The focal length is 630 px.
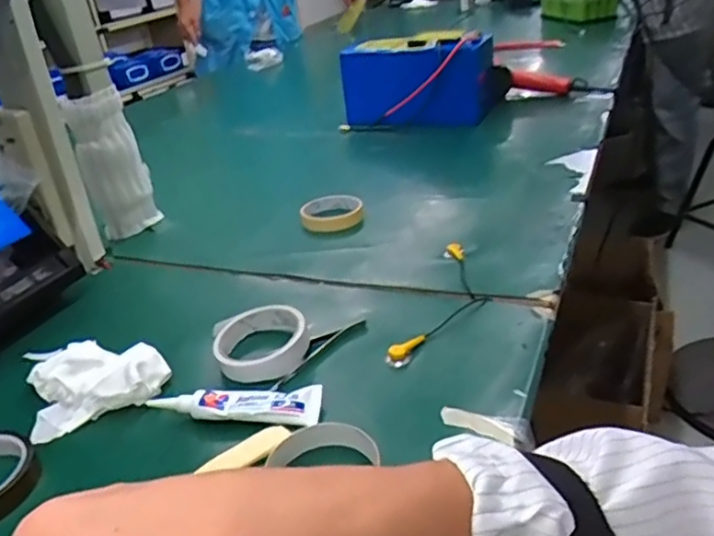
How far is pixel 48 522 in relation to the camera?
0.580ft

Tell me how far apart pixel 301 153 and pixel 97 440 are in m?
1.15

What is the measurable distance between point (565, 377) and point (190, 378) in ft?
2.86

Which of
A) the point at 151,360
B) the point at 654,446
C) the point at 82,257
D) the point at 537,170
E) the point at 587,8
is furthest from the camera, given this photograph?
the point at 587,8

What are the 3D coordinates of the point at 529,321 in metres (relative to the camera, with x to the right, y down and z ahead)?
(0.162, 0.051, 0.597)

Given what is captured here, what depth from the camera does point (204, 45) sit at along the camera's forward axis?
2.10 m

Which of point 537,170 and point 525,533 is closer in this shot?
point 525,533

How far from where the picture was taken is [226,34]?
206.7 cm

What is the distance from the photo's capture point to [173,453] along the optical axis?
20.40 inches

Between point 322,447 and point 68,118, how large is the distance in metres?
0.55

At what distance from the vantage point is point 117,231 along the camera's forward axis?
871 millimetres

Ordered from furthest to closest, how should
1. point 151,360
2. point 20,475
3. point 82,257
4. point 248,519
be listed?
1. point 82,257
2. point 151,360
3. point 20,475
4. point 248,519

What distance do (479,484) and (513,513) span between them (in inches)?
0.54

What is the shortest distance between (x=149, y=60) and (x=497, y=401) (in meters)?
2.10

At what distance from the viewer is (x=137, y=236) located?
34.85 inches

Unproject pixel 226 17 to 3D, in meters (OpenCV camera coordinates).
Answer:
(-0.418, -0.805, 2.039)

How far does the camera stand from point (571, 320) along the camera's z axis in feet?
4.09

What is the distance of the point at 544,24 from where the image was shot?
1819 mm

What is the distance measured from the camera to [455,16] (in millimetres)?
2146

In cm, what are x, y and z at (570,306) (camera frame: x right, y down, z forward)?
(41.7, 7.5, 124.1)

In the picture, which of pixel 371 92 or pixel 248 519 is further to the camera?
pixel 371 92

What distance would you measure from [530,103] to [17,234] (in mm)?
998

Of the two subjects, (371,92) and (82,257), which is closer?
(82,257)
